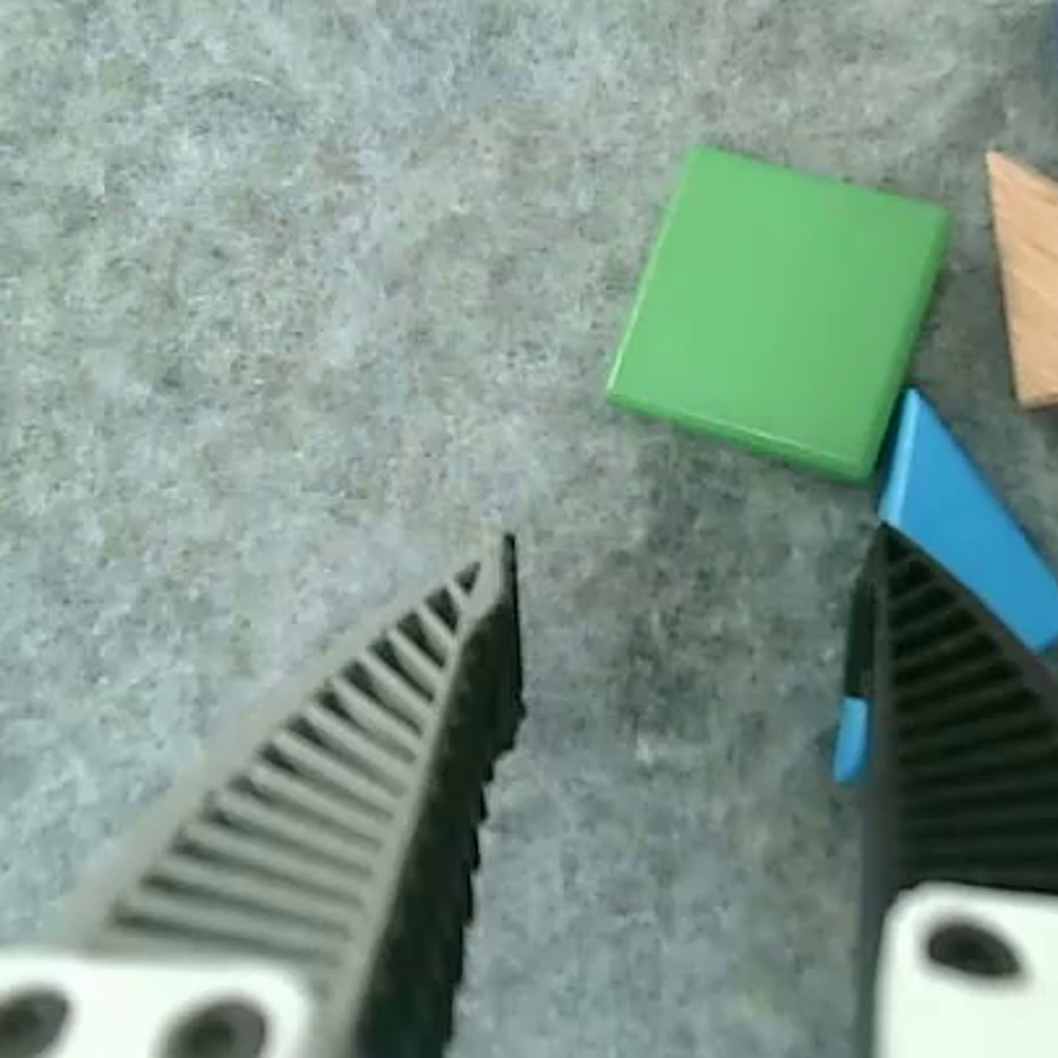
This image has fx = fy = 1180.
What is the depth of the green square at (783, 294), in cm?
13.8
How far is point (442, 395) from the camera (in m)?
0.15
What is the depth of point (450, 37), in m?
0.15
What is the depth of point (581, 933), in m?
0.13
